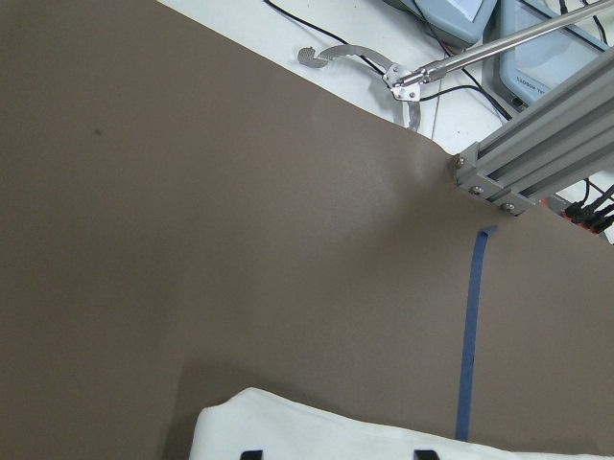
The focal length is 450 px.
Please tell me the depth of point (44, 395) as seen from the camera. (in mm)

207 mm or so.

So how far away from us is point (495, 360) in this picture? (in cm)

It's roughly 31.7 cm from the lens.

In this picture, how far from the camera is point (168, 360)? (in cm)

23.3 cm, roughly.

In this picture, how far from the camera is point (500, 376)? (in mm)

Around 314 mm.

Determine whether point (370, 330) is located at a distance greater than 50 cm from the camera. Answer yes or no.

no

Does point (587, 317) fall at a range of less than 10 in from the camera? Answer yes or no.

no

